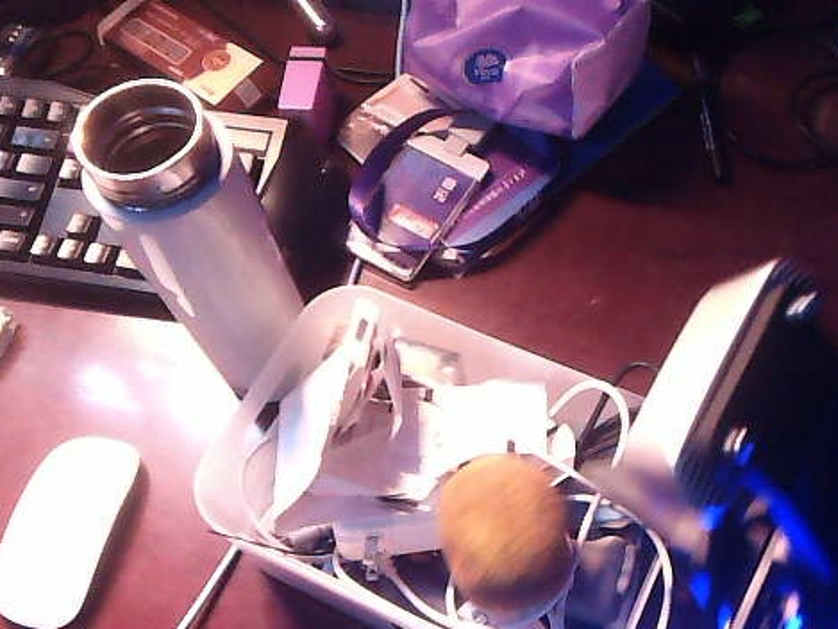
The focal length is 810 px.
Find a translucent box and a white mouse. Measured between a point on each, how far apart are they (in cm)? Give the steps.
Translucent box: at (243, 483), depth ≈ 42.1 cm
White mouse: at (65, 533), depth ≈ 47.1 cm
Offset in the image plane ≈ 12.1 cm
Depth offset = 47.1 − 42.1 = 5.0 cm
Straight-line distance = √(offset in the image plane² + depth offset²) = √(12.1² + 5.0²) = 13.1 cm
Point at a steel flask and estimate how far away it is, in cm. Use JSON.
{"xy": [179, 215], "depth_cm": 34.7}
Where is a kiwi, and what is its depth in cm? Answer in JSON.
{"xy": [502, 533], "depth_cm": 35.5}
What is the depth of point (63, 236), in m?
0.543
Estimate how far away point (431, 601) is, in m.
0.425
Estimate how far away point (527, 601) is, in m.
0.362
